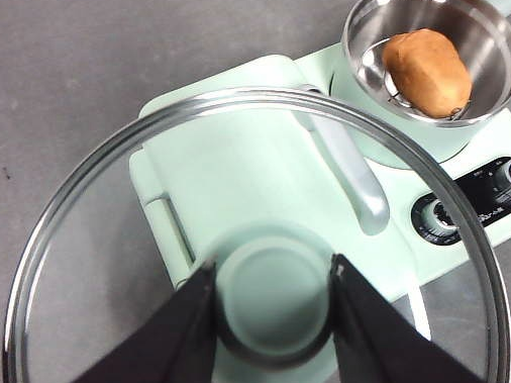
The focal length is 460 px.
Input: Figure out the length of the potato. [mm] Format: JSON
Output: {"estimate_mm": 84}
